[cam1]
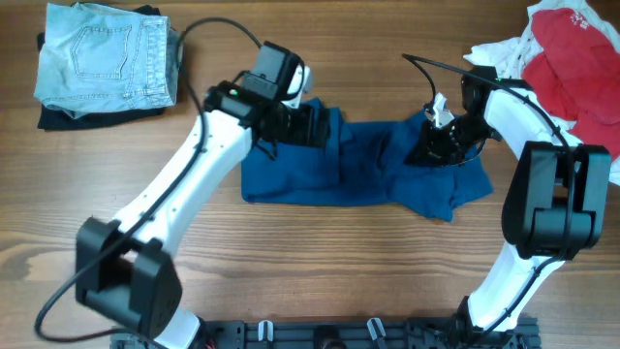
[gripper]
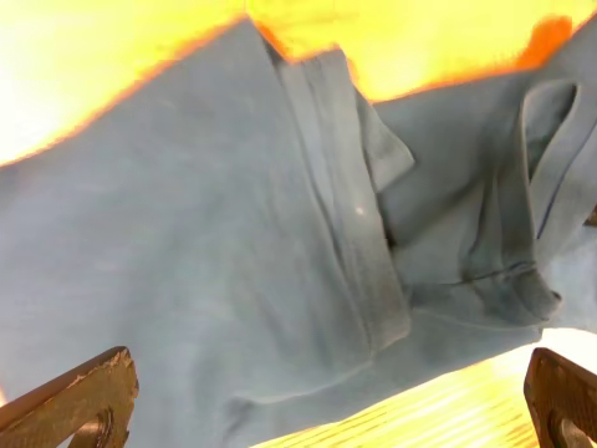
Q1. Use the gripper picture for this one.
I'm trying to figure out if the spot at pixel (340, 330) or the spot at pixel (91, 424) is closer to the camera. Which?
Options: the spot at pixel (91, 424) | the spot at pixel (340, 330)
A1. the spot at pixel (91, 424)

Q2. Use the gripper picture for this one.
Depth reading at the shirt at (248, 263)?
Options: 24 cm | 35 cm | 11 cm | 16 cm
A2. 24 cm

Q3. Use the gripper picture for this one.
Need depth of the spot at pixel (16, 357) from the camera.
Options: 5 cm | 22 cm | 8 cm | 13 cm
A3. 22 cm

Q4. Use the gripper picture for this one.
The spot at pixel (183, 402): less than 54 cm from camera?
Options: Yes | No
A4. Yes

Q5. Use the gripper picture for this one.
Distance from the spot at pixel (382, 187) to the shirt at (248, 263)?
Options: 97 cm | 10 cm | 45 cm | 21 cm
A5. 10 cm

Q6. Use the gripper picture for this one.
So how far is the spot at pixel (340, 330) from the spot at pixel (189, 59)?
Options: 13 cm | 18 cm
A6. 18 cm

